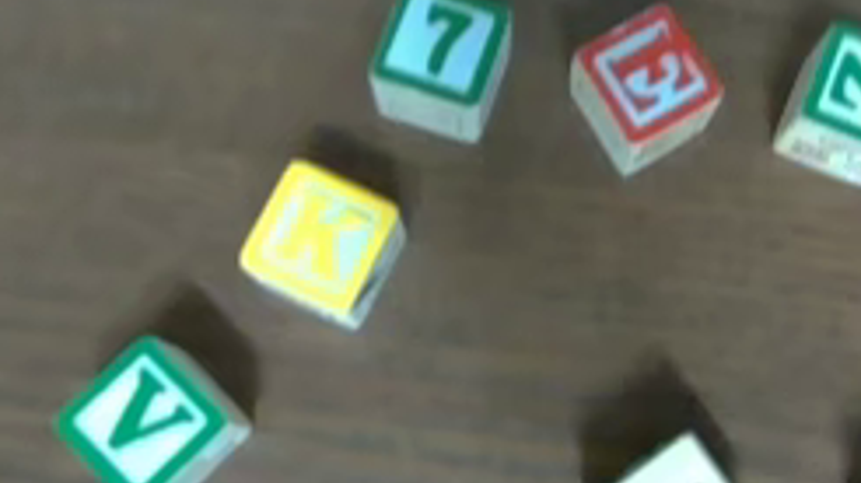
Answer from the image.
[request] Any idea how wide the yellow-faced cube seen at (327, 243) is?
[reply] Approximately 34 millimetres.
